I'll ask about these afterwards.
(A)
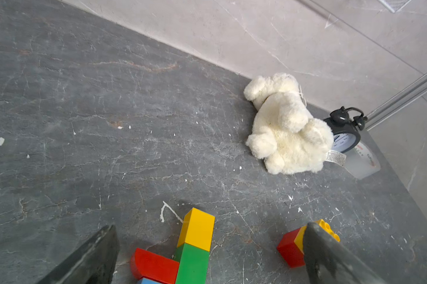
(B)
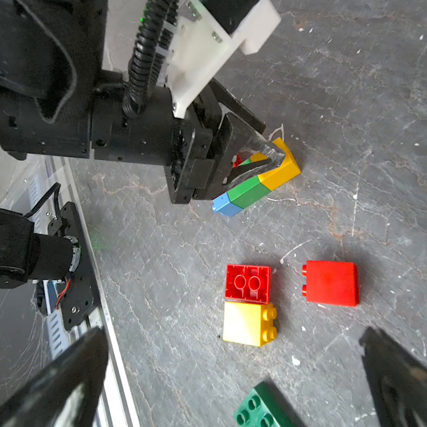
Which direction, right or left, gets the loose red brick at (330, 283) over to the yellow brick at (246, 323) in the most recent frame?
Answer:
left
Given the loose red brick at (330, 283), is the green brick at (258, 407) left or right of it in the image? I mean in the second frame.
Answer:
left
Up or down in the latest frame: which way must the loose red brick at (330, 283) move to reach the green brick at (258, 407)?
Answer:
down
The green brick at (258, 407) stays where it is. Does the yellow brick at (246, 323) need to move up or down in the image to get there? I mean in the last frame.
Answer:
down
